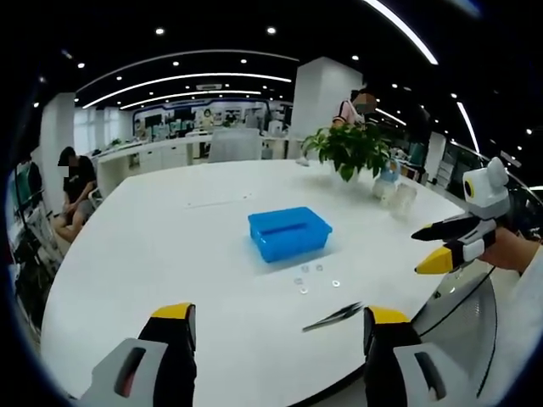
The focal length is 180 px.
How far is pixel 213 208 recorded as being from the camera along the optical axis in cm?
55.1

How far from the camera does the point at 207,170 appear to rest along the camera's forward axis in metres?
0.889

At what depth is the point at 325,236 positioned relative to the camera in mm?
408

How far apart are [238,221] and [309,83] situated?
3142 millimetres

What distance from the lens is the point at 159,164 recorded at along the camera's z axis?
2053 millimetres

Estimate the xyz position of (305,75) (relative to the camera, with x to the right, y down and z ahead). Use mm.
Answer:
(456, -2606, 2473)

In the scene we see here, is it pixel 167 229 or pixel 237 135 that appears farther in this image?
pixel 237 135

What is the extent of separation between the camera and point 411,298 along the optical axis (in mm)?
289

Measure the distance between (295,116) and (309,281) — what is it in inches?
133.89

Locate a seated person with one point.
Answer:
[76, 182]

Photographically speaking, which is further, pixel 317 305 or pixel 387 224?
pixel 387 224

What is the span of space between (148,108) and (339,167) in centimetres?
590.7

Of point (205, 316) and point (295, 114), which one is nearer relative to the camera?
point (205, 316)

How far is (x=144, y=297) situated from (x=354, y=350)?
383 millimetres

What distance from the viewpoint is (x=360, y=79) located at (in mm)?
2277

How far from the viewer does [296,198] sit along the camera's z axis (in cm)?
66.4

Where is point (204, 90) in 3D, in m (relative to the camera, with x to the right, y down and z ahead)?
(-2.182, -3.658, 3.774)

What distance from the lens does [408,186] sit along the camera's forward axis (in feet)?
1.794
